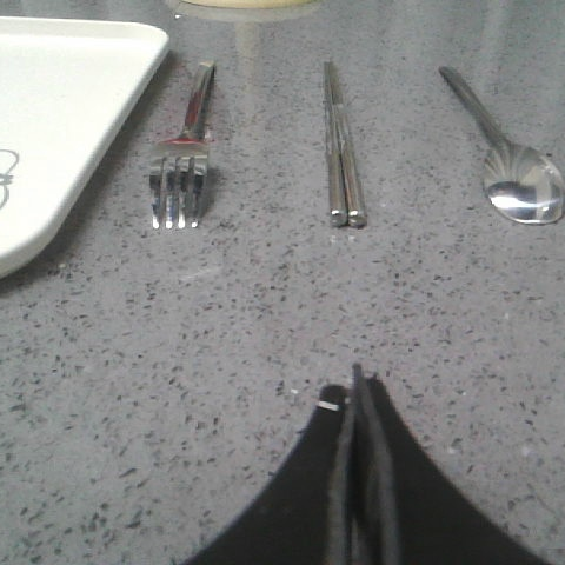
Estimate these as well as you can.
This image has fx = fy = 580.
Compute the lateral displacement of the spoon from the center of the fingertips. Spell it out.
right by eight centimetres
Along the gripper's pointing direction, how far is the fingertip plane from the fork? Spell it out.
fifteen centimetres
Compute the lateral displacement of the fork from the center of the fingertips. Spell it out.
left by seven centimetres
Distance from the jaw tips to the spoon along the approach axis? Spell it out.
seventeen centimetres
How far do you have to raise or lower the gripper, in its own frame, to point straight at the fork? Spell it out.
up by three centimetres
